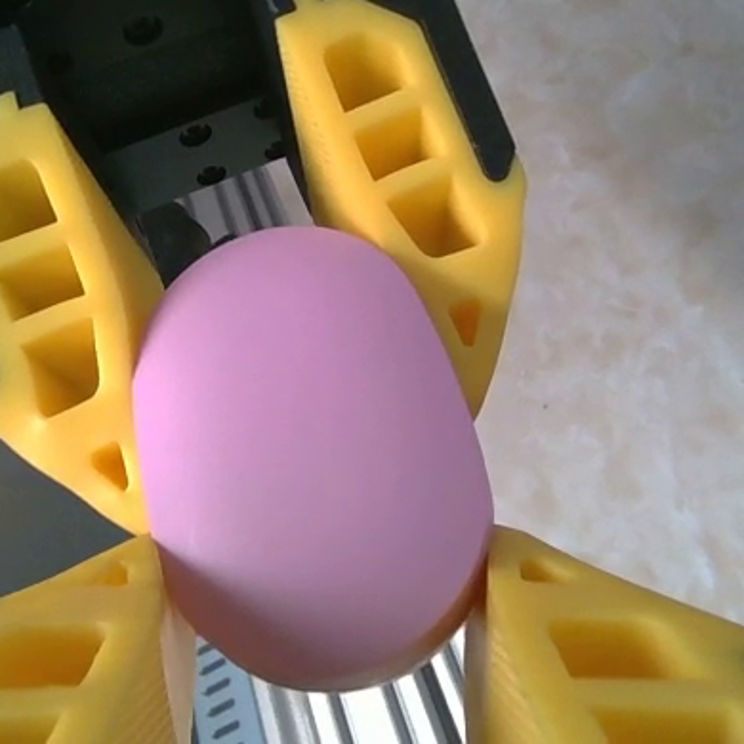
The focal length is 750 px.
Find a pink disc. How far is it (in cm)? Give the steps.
Location: (317, 485)
Edge pixels: (244, 239), (370, 681)
Size in pixels = sqrt((370 - 244)**2 + (681 - 239)**2) = 460 px
True size ~ 5.3 cm
Depth = focal length * true size / size in pixels = 750 * 5.3 / 460 = 8.6 cm
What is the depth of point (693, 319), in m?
0.373
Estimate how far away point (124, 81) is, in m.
0.132
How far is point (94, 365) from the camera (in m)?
0.106
